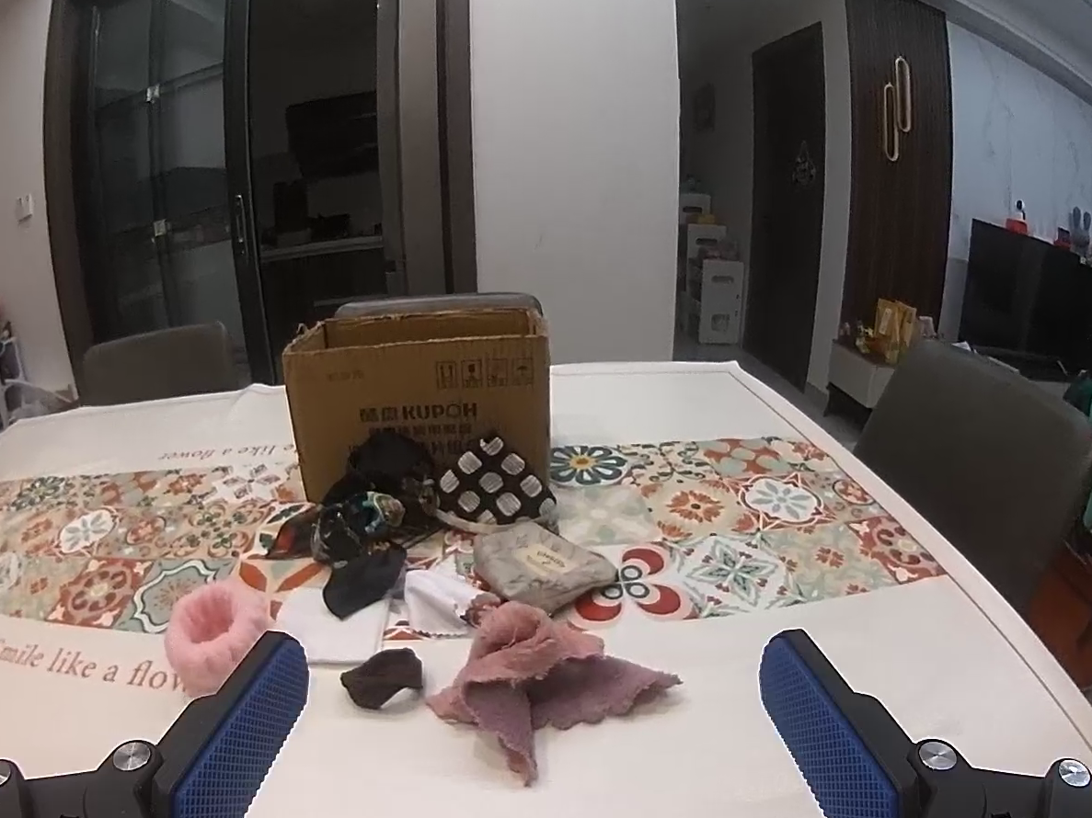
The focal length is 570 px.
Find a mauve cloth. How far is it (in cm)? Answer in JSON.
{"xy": [532, 670], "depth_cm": 29.0}
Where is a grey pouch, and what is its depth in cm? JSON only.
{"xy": [526, 562], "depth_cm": 42.8}
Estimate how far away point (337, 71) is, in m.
2.867
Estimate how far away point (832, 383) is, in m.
2.529
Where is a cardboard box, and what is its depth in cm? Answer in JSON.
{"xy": [444, 380], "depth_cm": 46.8}
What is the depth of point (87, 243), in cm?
147.8
